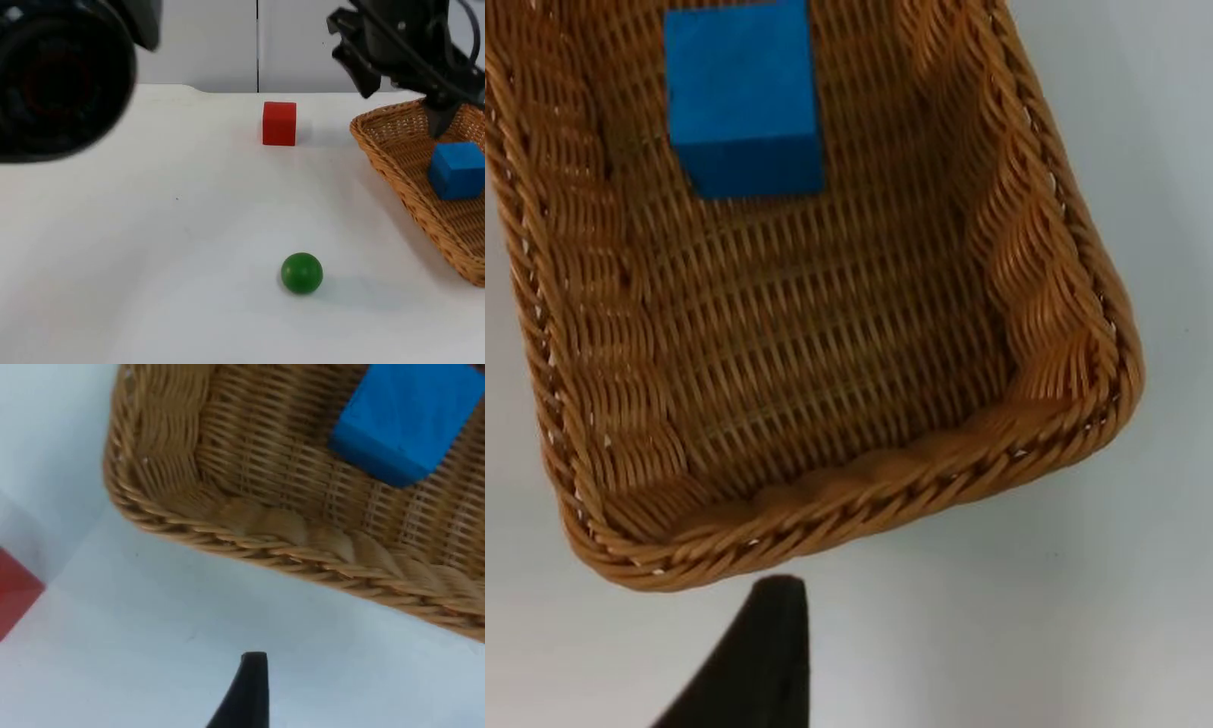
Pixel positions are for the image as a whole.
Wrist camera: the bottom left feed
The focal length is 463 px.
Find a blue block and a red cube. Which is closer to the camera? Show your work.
Blue block: pixel (406, 422), depth ≈ 21.8 cm
Red cube: pixel (14, 591), depth ≈ 26.5 cm
Comparison: 21.8 < 26.5
Closer: blue block
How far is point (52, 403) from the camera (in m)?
0.298
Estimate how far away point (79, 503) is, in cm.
29.5
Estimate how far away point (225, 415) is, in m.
0.277
